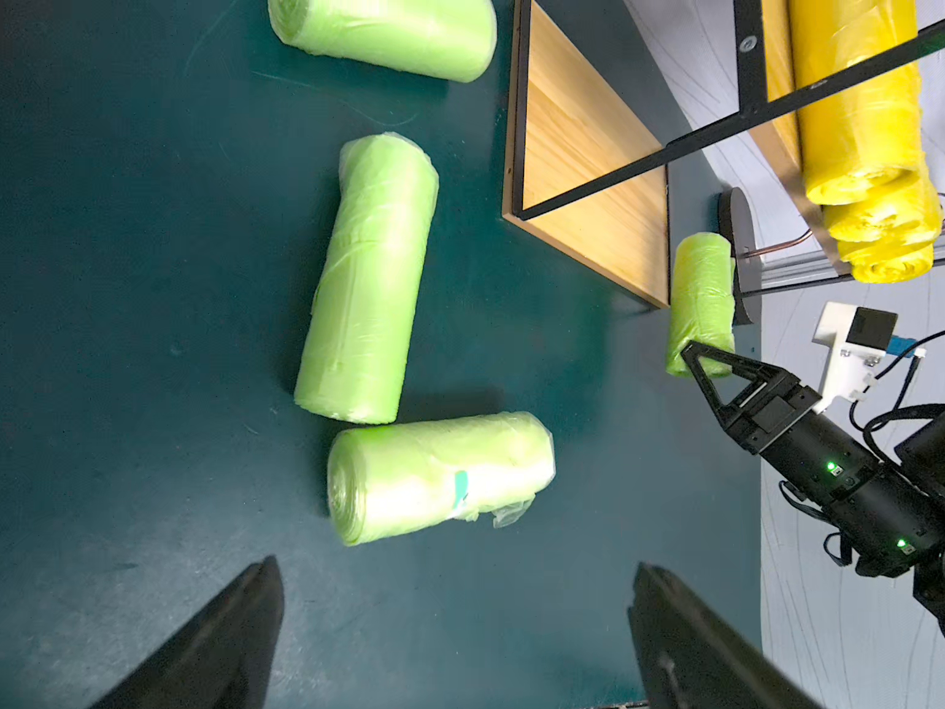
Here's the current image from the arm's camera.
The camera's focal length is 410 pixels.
[request] If a robot sorting these two by position mixed up its rule and ordered them left-to-right instead of right-to-left, which comes first, the outermost yellow roll at 860,129 or the light green roll at 410,477?
[a] the outermost yellow roll
[b] the light green roll
[reply] [b]
[request] Which side edge of the frame is the outermost yellow roll at 860,129 closest to: right or left?
[a] left
[b] right
[reply] [b]
